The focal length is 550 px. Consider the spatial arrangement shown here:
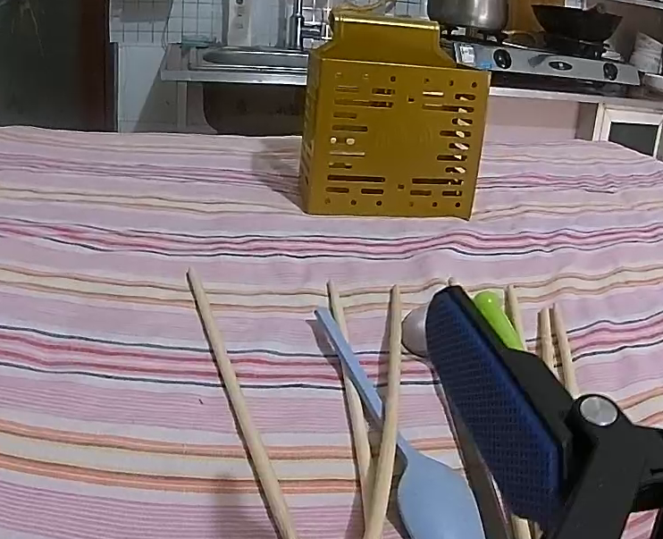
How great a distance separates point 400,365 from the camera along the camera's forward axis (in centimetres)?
28.8

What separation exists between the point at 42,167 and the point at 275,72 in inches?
31.25

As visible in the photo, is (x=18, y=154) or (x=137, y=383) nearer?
(x=137, y=383)

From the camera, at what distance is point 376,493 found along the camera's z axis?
0.670ft

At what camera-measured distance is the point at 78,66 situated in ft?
5.09

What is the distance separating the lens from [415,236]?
0.43 meters

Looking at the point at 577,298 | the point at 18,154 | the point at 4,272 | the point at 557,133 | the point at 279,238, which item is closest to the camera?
the point at 4,272

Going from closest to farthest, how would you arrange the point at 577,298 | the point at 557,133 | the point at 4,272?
the point at 4,272 < the point at 577,298 < the point at 557,133

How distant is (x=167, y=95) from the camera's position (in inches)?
64.67

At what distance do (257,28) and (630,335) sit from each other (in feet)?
5.03

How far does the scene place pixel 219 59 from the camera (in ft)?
4.20

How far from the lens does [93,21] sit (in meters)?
1.49

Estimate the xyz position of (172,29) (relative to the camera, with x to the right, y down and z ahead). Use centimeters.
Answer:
(-48.2, -74.6, 155.0)

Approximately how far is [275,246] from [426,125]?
0.17m

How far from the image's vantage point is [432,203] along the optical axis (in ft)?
1.58

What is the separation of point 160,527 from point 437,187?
370 millimetres

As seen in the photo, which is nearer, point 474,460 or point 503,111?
point 474,460

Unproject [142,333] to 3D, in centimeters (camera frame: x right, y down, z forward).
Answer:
(-9.9, 3.7, 28.4)

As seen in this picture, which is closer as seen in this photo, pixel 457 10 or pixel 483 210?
pixel 483 210

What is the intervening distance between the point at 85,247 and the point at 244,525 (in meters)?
0.24

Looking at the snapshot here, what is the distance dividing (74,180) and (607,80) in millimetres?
1541

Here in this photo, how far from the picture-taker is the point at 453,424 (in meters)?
0.25

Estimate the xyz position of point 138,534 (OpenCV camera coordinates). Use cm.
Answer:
(-6.1, 9.9, 17.5)
